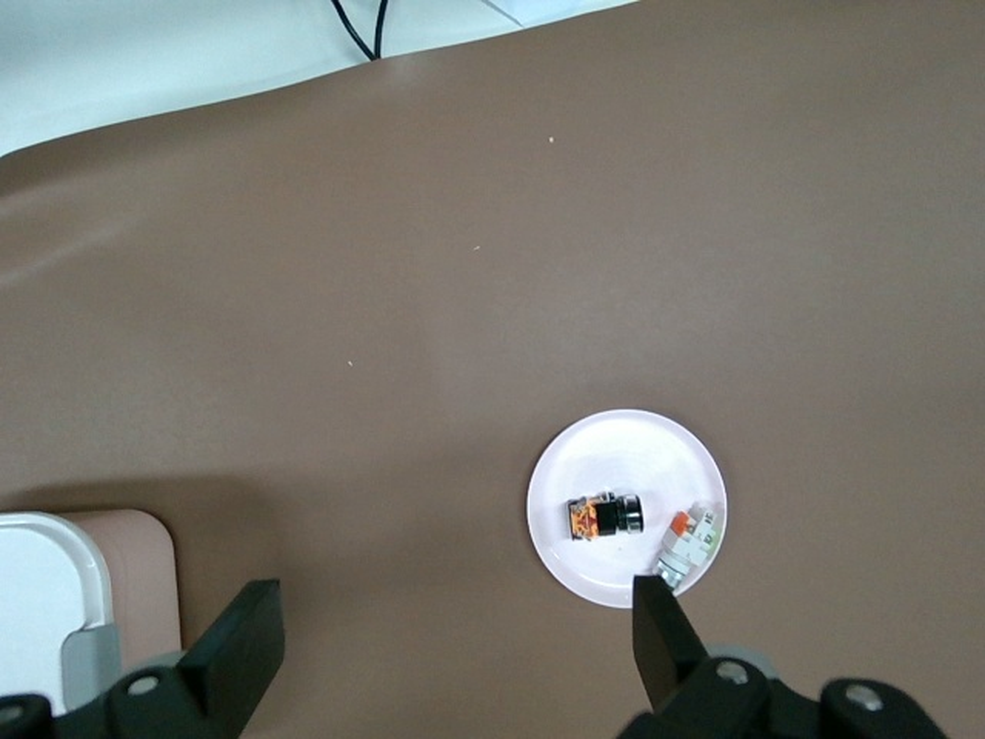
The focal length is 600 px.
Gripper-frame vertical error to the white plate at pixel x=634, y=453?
down by 64 mm
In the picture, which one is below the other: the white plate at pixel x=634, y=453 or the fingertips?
the fingertips
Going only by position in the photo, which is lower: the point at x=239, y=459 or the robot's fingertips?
the robot's fingertips
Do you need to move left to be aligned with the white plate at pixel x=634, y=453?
no
